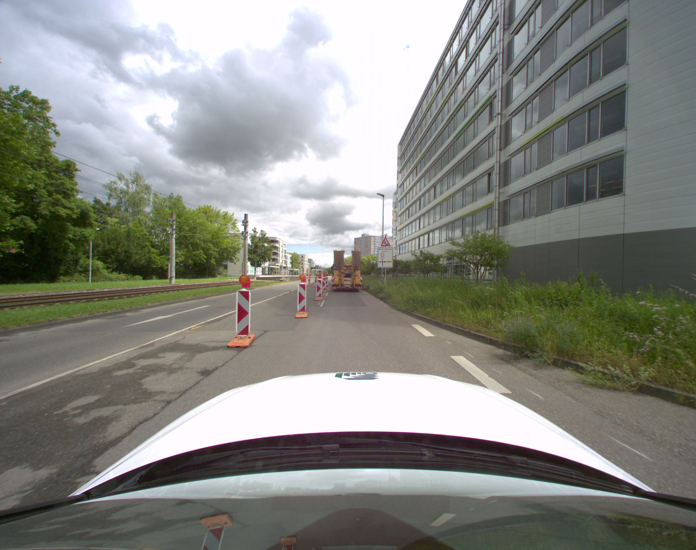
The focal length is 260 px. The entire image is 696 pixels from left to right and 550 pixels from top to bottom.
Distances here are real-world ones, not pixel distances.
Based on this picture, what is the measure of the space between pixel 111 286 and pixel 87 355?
76.4 ft

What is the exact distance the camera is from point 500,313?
5.97 meters

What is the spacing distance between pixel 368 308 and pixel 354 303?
1.94m

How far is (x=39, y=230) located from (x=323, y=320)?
102 ft

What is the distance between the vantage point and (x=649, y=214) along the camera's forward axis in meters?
12.4

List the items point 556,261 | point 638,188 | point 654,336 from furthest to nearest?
point 556,261 > point 638,188 > point 654,336

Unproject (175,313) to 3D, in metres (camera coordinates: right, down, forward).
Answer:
(-6.68, 1.49, 9.80)

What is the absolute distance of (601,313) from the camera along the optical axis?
16.2 ft

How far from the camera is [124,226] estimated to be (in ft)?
143

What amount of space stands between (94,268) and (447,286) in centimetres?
4295

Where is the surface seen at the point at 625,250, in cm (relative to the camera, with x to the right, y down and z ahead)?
(1381, -115, 1319)

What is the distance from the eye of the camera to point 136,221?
4316 cm

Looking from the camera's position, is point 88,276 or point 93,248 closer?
point 88,276

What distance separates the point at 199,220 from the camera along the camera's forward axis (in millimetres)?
54806

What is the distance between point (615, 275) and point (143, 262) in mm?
55103

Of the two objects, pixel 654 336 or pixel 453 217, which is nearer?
pixel 654 336

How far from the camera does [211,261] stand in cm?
5750

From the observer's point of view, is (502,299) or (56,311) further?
(56,311)

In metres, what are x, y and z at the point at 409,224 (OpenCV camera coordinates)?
(11.03, -9.45, 50.57)

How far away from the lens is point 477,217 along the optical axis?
27053mm

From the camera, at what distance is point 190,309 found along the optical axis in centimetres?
1093

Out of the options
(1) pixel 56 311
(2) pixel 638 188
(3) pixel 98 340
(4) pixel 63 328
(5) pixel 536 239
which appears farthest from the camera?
(5) pixel 536 239

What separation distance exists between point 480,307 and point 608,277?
12.1 meters
